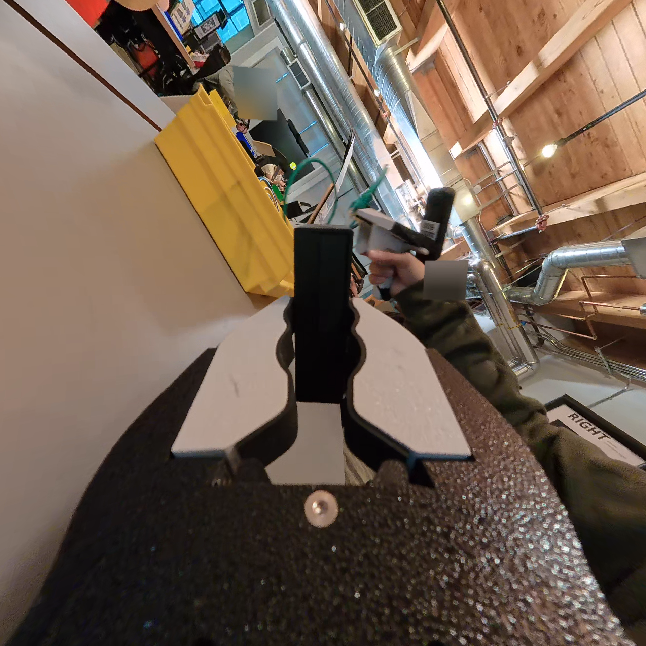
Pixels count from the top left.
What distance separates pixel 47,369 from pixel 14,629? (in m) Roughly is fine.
About 0.08 m.
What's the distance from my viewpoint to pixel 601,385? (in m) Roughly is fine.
About 2.98 m.
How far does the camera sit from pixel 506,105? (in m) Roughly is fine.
About 2.55 m.
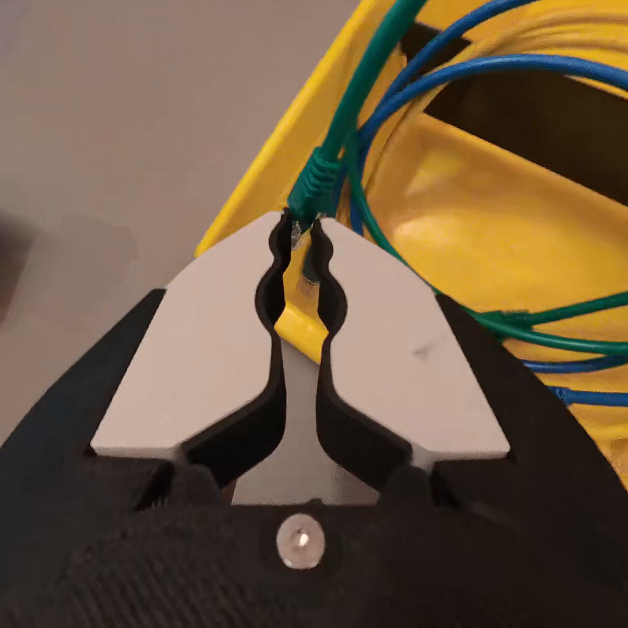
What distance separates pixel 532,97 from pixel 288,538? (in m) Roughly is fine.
About 0.19 m.
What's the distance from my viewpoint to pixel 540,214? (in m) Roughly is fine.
About 0.22 m.
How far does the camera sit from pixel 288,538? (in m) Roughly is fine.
About 0.06 m.
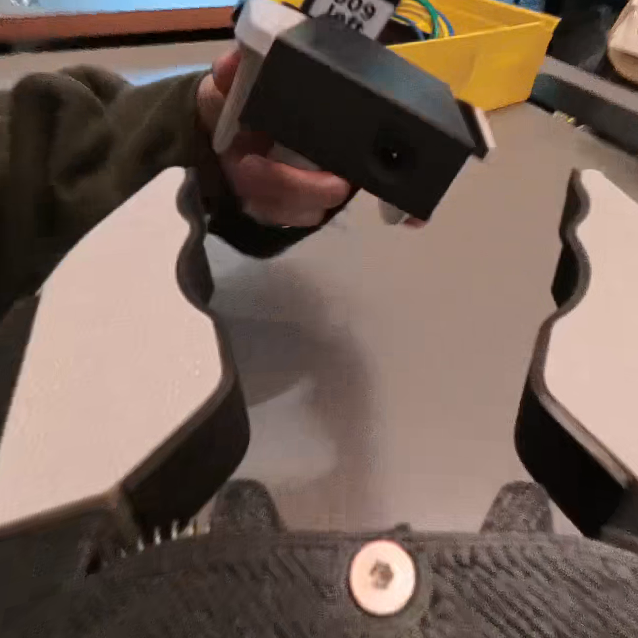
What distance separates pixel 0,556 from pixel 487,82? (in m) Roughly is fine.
About 0.60 m.
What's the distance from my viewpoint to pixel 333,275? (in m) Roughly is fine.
About 0.38 m.
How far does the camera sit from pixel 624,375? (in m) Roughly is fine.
About 0.07 m.
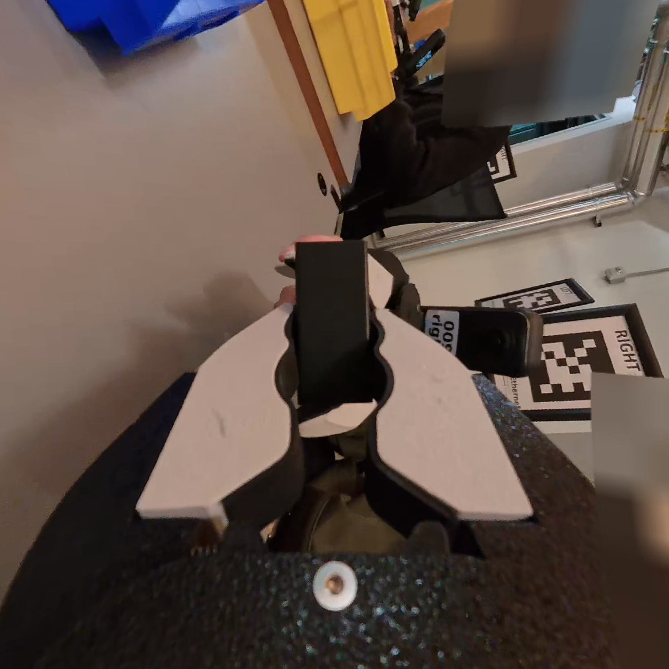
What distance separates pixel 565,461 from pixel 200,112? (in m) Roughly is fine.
About 0.35 m.
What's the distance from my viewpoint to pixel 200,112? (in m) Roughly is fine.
About 0.30 m.
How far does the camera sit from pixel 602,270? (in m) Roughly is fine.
About 3.14 m.
